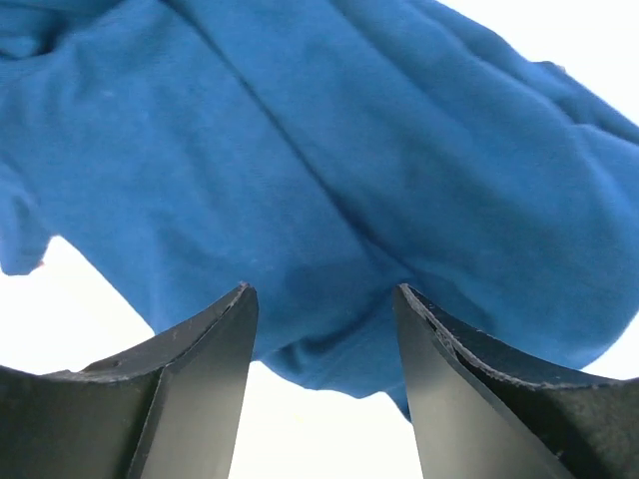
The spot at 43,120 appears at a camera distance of 7.1 inches.
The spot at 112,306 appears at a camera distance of 10.3 inches.
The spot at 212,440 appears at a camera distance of 3.7 inches.
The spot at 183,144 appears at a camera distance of 6.7 inches.
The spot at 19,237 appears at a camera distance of 9.7 inches.
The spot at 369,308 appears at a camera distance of 6.5 inches.
